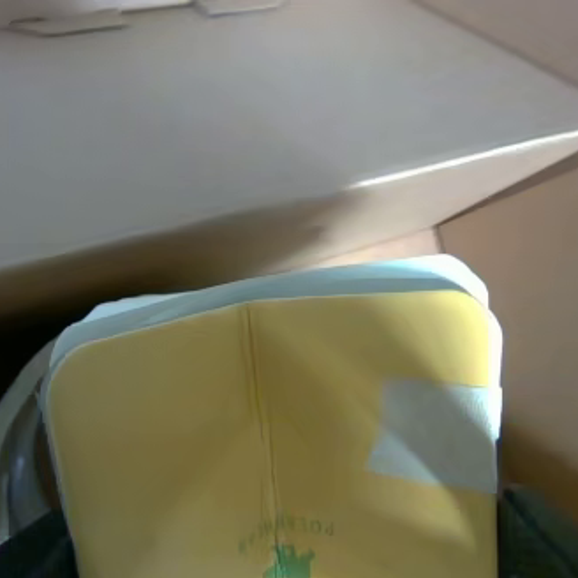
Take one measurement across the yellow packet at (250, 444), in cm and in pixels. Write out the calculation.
Physical span ≈ 5.9 cm
Opposite edges: (50, 444), (496, 444)
Apparent span = 496 − 50 = 446 px
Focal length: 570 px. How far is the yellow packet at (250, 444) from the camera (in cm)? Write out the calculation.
Depth = focal length × physical span ÷ apparent span = 570 × 5.9 ÷ 446 = 7.5 cm
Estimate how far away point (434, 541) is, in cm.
8.2
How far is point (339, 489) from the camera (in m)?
0.082
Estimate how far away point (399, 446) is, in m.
0.080
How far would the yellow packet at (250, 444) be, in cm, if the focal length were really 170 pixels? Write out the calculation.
Depth = focal length × physical span ÷ apparent span = 170 × 5.9 ÷ 446 = 2.2 cm
